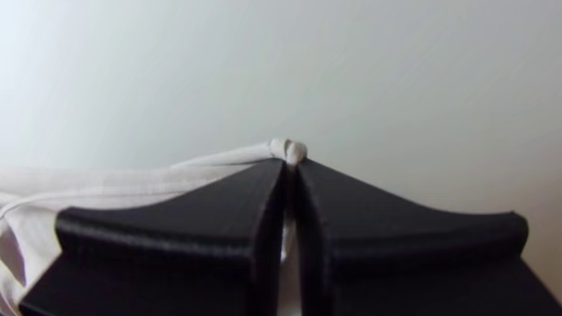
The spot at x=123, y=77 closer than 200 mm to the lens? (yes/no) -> No.
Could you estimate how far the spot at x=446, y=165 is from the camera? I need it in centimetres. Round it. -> 45 cm.
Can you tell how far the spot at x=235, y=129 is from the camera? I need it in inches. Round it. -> 20 in.
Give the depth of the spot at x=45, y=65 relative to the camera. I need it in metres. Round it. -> 0.58 m.
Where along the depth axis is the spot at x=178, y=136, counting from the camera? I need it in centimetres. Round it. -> 54 cm.
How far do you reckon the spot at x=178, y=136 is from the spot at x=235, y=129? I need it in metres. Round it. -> 0.10 m.
